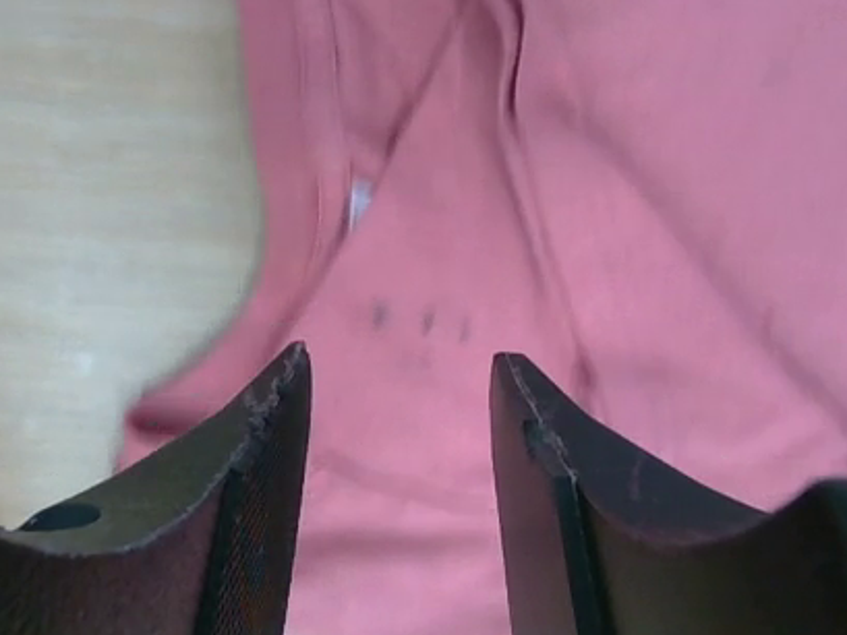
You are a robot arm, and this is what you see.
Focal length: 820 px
### What's the along-axis gap between the gripper tips and the pink cloth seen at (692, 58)? Roughly is fine.
about 13 cm

### Determine whether the pink cloth is positioned to the right of the gripper in the frame.
yes

